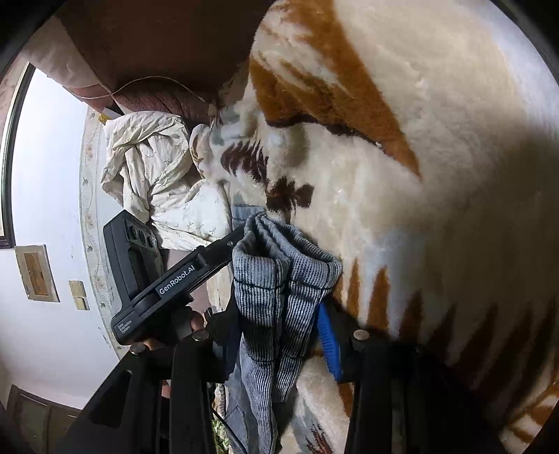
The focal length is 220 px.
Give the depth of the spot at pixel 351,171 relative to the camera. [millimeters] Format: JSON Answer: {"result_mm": 94}
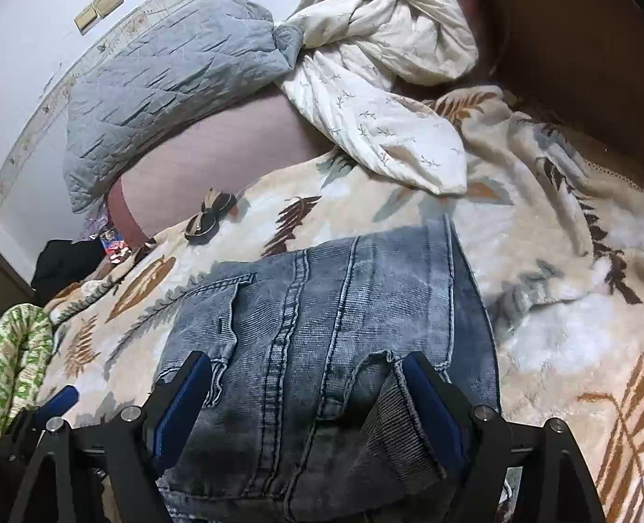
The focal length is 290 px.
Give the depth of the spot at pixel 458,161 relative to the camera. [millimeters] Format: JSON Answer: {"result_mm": 298}
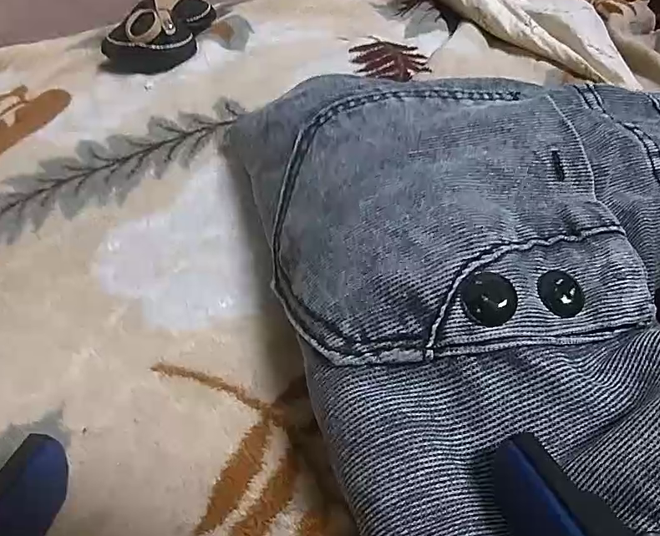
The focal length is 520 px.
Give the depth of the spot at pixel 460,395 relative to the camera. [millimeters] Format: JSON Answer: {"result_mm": 116}
